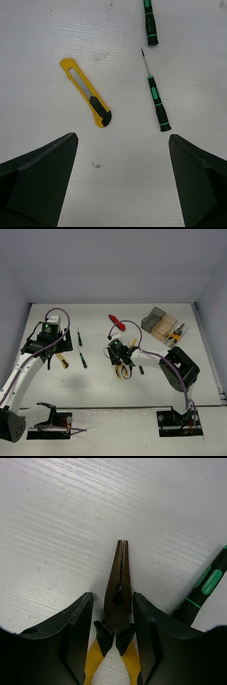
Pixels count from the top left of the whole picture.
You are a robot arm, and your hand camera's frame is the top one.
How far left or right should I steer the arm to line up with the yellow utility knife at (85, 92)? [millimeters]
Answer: Left: 68 mm
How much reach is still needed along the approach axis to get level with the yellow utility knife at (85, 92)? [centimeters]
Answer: 14.3 cm
